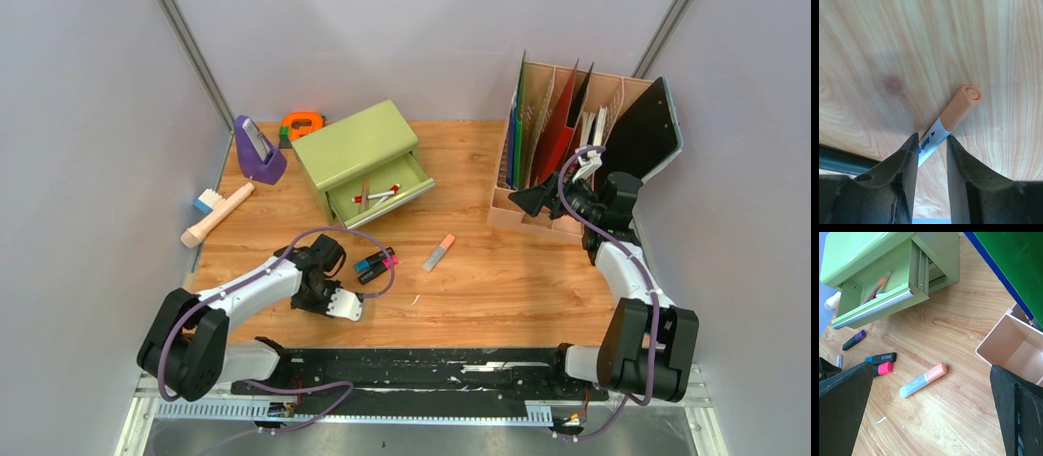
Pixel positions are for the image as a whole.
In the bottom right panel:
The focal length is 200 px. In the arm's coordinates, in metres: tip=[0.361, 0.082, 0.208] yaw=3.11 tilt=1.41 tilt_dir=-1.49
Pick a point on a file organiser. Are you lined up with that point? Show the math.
File organiser: pixel (1032, 353)
Spot straight below the gripper: (1008, 408)
Offset right in the image ≈ 0.049 m
Offset up in the image ≈ 0.073 m
Image right, in the arm's axes = (cos(yaw), sin(yaw)) = (cos(3.11), sin(3.11)) = (-1.000, 0.032)
Image up, in the arm's axes = (-sin(yaw), cos(yaw)) = (-0.032, -1.000)
Move = offset right × image right + offset up × image up = 0.049 × (-1.000, 0.032) + 0.073 × (-0.032, -1.000) = (-0.051, -0.071) m
Target = tip + move = (0.361, 0.082) + (-0.051, -0.071) = (0.310, 0.011) m
Length of the move = √((-0.051)² + (-0.071)²) = 0.087 m
Lined up (within 0.02 m)? 0.087 ≥ 0.02, so no
